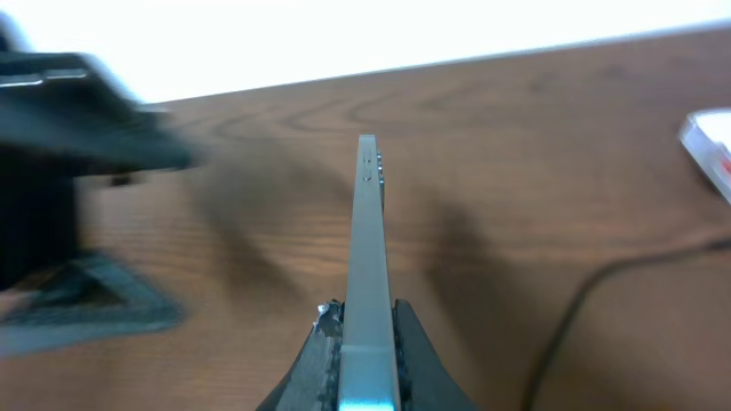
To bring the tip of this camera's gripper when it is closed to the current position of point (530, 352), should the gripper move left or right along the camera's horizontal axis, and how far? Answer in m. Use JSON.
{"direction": "right", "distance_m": 0.126}

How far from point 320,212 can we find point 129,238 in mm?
250

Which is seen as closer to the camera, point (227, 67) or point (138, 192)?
point (138, 192)

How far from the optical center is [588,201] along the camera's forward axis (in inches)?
13.66

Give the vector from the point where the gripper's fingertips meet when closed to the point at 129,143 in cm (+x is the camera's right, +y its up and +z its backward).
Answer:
(-9.6, 6.0, -5.8)

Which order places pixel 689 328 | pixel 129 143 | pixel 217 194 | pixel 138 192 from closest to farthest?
pixel 129 143
pixel 689 328
pixel 217 194
pixel 138 192

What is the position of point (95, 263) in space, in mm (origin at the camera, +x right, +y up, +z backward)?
(-154, -34, -212)

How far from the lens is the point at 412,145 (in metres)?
0.453

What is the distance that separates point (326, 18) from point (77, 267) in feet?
1.400

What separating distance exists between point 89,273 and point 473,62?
52.5 cm

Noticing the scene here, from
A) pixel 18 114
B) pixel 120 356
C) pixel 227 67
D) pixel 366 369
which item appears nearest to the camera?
pixel 366 369

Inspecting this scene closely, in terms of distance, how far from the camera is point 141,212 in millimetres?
487

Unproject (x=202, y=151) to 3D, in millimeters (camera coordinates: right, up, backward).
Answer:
(-236, 78, -548)

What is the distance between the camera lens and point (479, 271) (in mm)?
326

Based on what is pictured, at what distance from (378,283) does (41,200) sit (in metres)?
0.188

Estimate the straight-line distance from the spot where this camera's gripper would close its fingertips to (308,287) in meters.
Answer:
0.268

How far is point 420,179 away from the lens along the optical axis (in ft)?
1.358

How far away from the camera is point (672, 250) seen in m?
0.299

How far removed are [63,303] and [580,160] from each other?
17.32 inches

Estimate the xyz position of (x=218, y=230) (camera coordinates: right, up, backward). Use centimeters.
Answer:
(-16.8, -3.1, -43.3)

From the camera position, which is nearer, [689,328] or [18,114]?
[18,114]

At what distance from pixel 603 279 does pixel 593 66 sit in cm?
31.7

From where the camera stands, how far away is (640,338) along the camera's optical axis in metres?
0.263

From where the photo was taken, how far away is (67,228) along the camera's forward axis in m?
0.193

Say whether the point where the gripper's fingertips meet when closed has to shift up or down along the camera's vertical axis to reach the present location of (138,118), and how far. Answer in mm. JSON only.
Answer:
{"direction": "up", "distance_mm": 74}

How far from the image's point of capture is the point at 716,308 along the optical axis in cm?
26.5

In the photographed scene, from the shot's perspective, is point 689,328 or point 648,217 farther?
point 648,217
